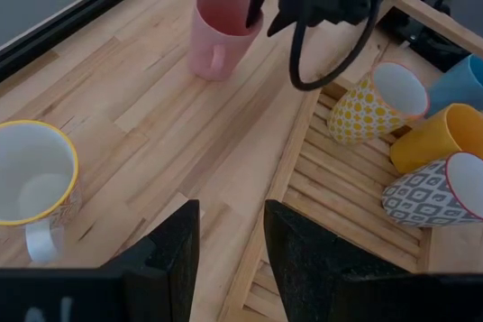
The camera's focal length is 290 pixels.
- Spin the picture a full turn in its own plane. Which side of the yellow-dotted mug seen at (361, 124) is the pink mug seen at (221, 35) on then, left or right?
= left
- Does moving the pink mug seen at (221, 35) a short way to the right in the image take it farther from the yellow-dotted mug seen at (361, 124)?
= no
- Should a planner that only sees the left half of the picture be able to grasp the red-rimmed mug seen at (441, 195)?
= no
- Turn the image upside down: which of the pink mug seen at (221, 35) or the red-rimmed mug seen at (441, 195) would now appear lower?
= the pink mug
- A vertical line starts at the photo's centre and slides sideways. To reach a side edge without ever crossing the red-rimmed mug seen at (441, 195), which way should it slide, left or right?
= left
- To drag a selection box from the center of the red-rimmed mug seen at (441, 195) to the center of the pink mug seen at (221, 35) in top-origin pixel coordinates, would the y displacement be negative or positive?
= negative
